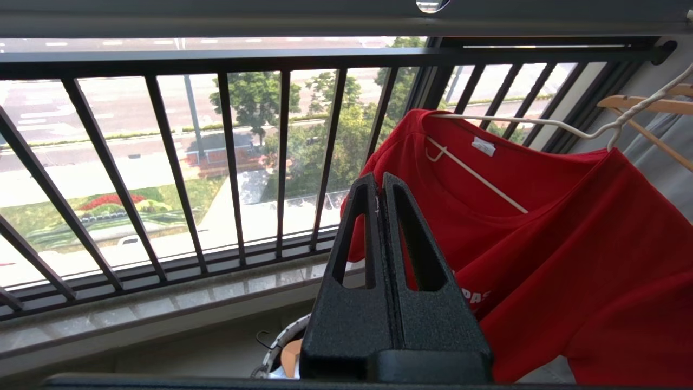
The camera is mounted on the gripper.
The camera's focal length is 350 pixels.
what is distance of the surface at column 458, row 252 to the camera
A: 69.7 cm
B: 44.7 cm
B
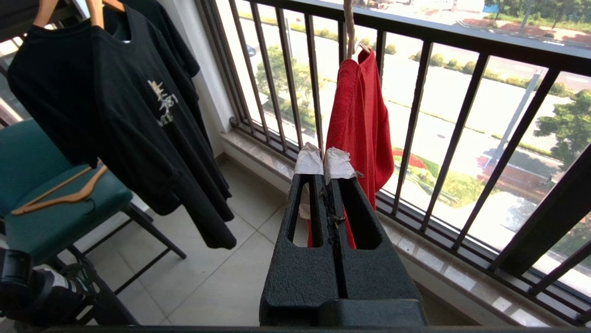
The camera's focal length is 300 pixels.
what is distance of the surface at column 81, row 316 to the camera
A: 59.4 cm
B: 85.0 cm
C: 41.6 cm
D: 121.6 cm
A
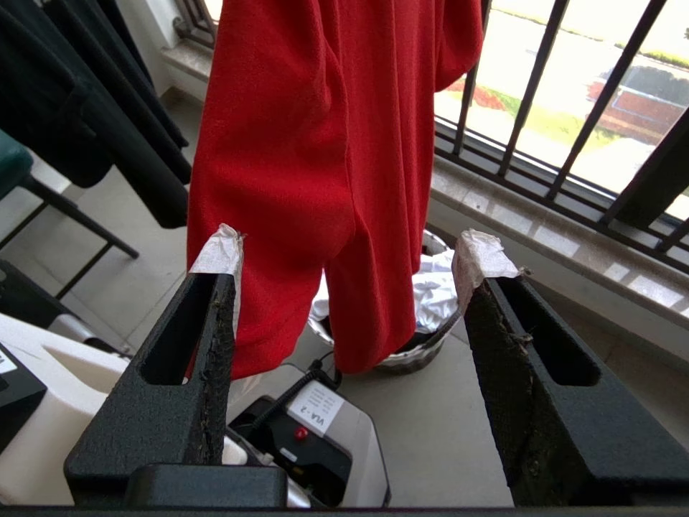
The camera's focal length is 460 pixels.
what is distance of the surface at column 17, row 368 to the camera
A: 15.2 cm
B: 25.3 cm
B
